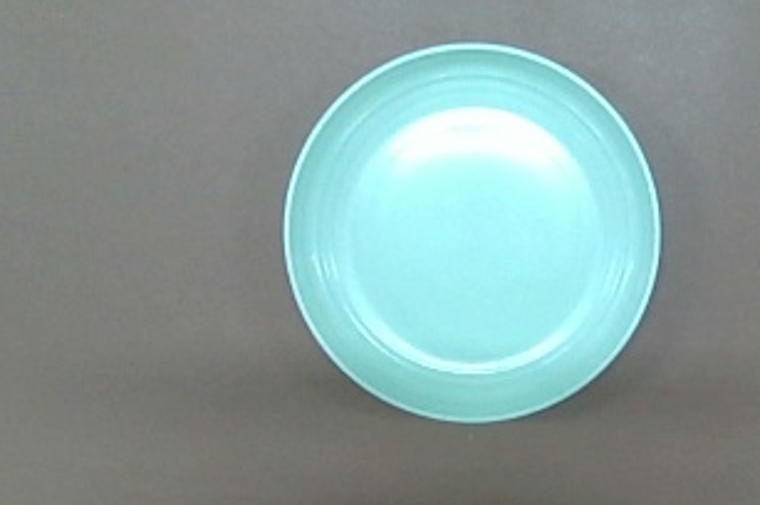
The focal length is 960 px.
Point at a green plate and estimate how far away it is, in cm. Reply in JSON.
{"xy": [474, 201], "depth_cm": 51.9}
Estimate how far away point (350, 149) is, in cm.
51.1
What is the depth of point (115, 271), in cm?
53.7
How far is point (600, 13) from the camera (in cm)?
50.2
